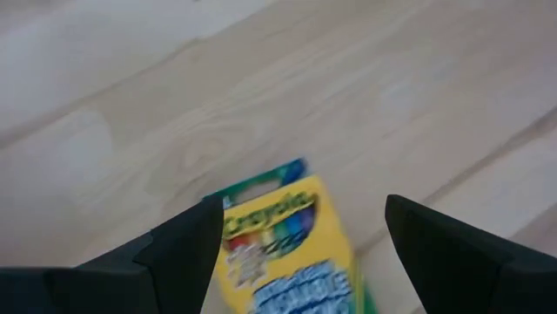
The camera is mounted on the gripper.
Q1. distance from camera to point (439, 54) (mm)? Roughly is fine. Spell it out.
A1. Two hundred thirteen millimetres.

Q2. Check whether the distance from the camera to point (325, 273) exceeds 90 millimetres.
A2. Yep.

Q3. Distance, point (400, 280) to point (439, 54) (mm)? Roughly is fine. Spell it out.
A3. One hundred sixty-six millimetres.

